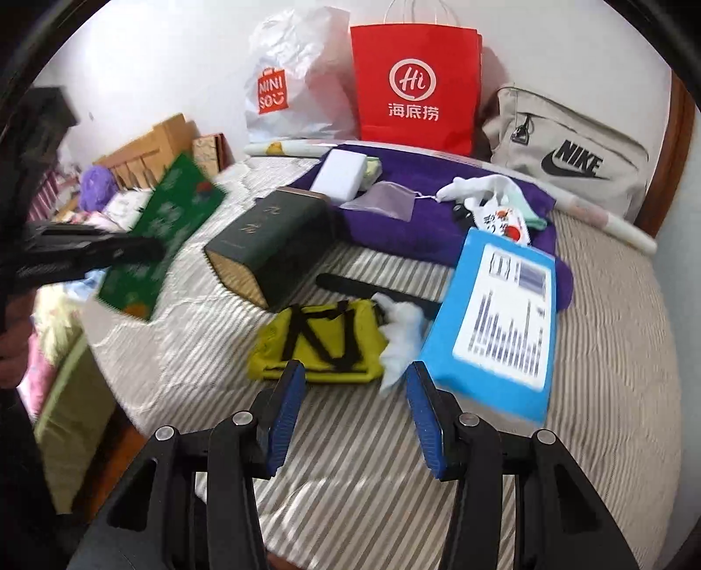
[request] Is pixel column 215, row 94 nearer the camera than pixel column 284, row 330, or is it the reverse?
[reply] pixel column 284, row 330
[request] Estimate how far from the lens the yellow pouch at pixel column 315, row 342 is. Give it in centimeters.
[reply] 21.1
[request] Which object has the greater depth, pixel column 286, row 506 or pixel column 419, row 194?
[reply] pixel column 419, row 194
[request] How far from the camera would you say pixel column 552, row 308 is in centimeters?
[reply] 16.2
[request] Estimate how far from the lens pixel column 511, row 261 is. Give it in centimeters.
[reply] 19.2
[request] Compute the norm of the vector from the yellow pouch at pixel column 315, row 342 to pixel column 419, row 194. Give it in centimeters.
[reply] 26.0
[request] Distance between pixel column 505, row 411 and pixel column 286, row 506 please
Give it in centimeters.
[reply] 15.7
